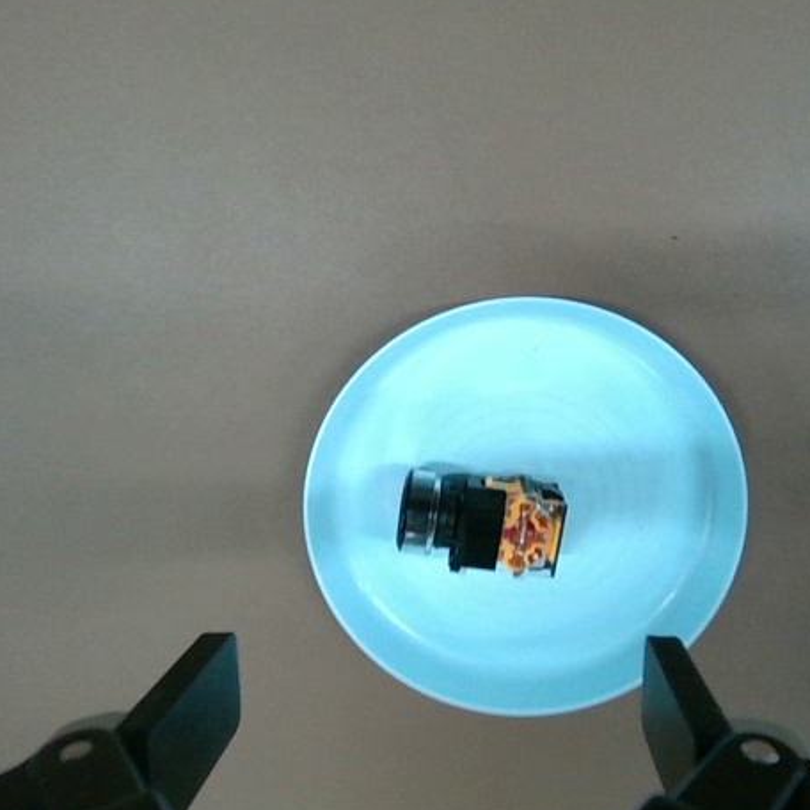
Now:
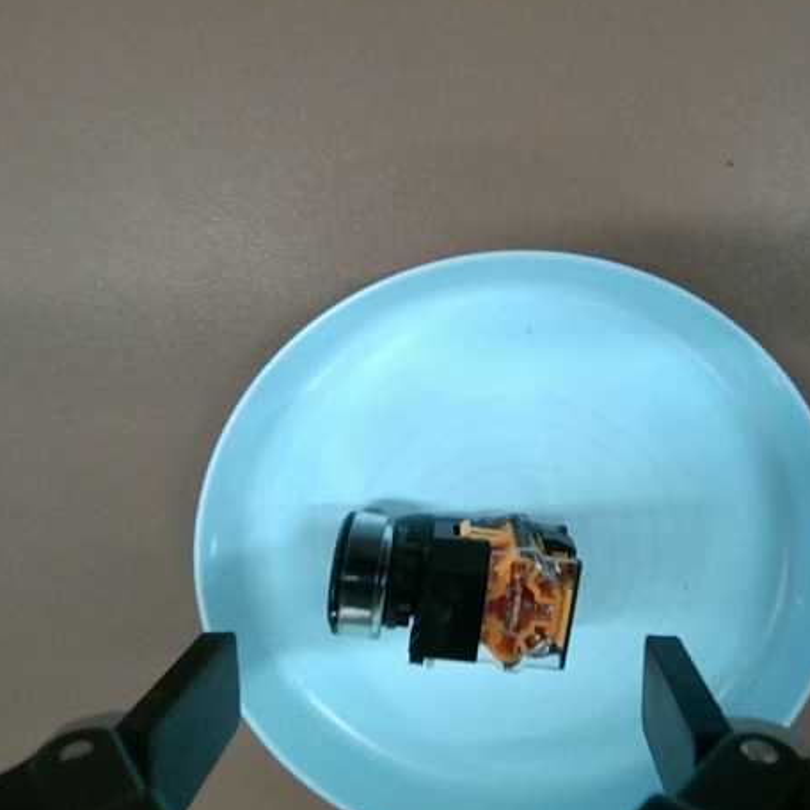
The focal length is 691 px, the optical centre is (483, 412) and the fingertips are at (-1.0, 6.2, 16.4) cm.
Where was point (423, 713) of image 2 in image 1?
[456, 611]
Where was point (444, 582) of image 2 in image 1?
[475, 517]
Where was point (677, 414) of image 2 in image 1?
[636, 408]
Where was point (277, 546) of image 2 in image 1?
[357, 493]
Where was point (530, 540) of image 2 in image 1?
[532, 490]
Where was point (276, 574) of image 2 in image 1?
[355, 512]
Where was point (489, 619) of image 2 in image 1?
[504, 542]
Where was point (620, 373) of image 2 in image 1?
[598, 379]
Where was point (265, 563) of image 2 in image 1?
[348, 505]
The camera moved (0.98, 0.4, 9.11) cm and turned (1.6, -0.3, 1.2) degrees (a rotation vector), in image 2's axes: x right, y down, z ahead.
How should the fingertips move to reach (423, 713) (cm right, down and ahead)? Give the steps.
In image 1: (456, 611)
Lens distortion: small
Corrected for the turn = (456, 611) rotated by (-1.6, 0.3, -1.2) degrees = (464, 633)
Disparity in y = 633 − 713 = -80 px
Pixels from centre = 633 − 412 = 221 px
Depth = (focal length × move down − pixels from centre × move ahead) ÷ disparity = (691 × 0.4 − 221 × 9.11) ÷ (-80) = (276.4 − 2013.31) ÷ (-80) = -1736.91 ÷ (-80) = 21.7 cm
Right of the camera = (x − centre x) × depth ÷ focal length = (423 − 483) × 21.7 ÷ 691 = -1.9 cm
Down from the camera = (y − centre y) × depth ÷ focal length = (713 − 412) × 21.7 ÷ 691 = 9.5 cm
Offset = (right, down, depth) − fingertips = (-1.9, 9.5, 21.7) − (-1.0, 6.2, 16.4) = (-0.9, 3.3, 5.3) cm
Between the fingers? no
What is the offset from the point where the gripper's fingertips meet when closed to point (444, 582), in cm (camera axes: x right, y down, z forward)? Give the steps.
In image 1: (475, 517)
Lens distortion: small
Corrected for the turn = (475, 517) rotated by (-1.6, 0.3, -1.2) degrees = (481, 537)
Disparity in y = 537 − 582 = -45 px
Pixels from centre = 537 − 412 = 125 px
Depth = (focal length × move down − pixels from centre × move ahead) ÷ disparity = (691 × 0.4 − 125 × 9.11) ÷ (-45) = (276.4 − 1138.75) ÷ (-45) = -862.35 ÷ (-45) = 19.2 cm
Right of the camera = (x − centre x) × depth ÷ focal length = (444 − 483) × 19.2 ÷ 691 = -1.1 cm
Down from the camera = (y − centre y) × depth ÷ focal length = (582 − 412) × 19.2 ÷ 691 = 4.7 cm
Offset = (right, down, depth) − fingertips = (-1.1, 4.7, 19.2) − (-1.0, 6.2, 16.4) = (-0.1, -1.5, 2.8) cm
Between the fingers? no
